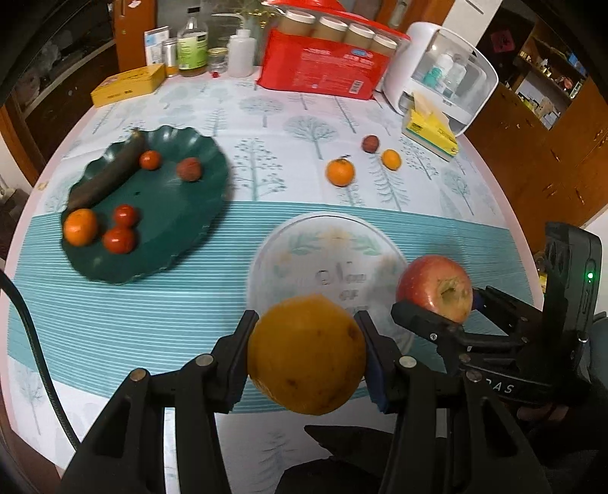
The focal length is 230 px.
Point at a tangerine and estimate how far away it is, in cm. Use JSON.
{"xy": [340, 173], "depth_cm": 28.9}
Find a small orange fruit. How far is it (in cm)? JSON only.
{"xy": [391, 159], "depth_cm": 33.9}
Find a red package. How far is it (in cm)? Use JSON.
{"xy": [323, 70], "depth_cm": 37.2}
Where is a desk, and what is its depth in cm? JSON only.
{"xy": [114, 312], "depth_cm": 17.9}
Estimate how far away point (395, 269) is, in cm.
27.4
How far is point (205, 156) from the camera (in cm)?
26.6
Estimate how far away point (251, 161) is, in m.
0.298
